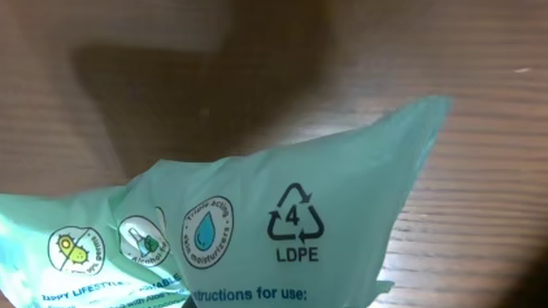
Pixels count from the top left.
In the depth comparison of the point at <256, 30> and the point at <361, 172>, the closer one is the point at <361, 172>.
The distance between the lens and the point at <501, 26> is 12.4 cm.
Seen from the camera, the point at <326, 209> lies at a depth of 7.6 cm.
The depth of the point at <486, 151> is 14.1 cm.
